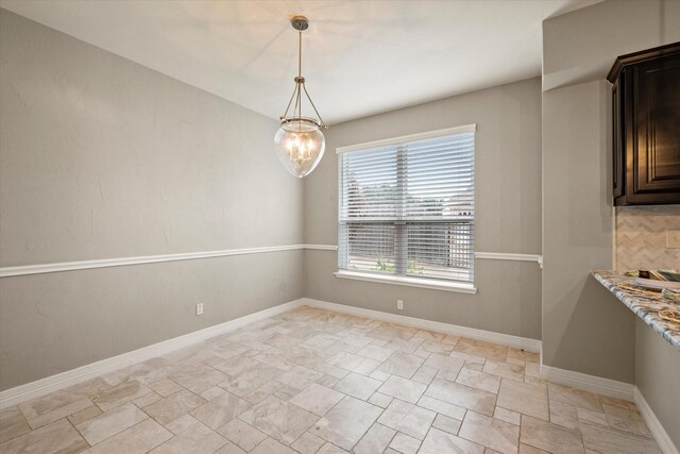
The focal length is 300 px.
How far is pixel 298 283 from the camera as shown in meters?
4.77

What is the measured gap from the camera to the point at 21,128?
88.6 inches

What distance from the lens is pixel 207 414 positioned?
6.89 feet

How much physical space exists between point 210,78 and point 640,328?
433 centimetres

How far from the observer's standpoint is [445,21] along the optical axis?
2.29m

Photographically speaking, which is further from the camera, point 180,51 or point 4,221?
point 180,51

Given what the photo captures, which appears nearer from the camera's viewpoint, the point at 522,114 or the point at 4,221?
the point at 4,221

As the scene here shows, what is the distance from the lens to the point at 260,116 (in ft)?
13.6

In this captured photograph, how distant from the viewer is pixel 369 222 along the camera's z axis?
14.2 feet

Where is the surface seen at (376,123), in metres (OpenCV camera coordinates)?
(0.51, -1.43, 4.18)

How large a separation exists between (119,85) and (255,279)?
2553 millimetres

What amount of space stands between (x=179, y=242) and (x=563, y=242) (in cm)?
364

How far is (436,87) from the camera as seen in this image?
336cm

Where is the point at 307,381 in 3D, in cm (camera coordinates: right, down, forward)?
(-27, 130, 254)

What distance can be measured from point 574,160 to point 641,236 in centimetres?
71

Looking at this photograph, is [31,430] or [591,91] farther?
[591,91]

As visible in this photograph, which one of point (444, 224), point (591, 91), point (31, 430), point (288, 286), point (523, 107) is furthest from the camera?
point (288, 286)

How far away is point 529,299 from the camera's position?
3.13m

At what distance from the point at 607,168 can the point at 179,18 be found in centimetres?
344

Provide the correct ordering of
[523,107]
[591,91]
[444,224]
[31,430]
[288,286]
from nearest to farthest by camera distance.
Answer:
[31,430]
[591,91]
[523,107]
[444,224]
[288,286]

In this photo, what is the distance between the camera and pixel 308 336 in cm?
350

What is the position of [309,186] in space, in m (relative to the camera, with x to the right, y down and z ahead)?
(-0.49, -0.65, 4.82)

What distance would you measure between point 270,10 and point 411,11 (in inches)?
40.2
